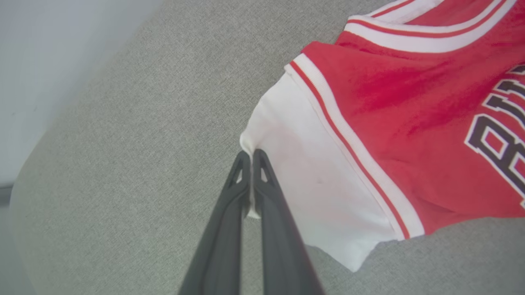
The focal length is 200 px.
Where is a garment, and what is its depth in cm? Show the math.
Pixel: (392, 137)
Opposite edges: (364, 15), (433, 231)
Span in the image = √((433 − 364)² + (231 − 15)²) = 227 px
Real span ≈ 18.4 cm
Distance = focal length × real span / span in the image = 200 × 18.4 / 227 = 16.2 cm
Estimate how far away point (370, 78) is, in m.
0.15
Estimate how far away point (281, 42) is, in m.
0.18
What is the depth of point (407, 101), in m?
0.15
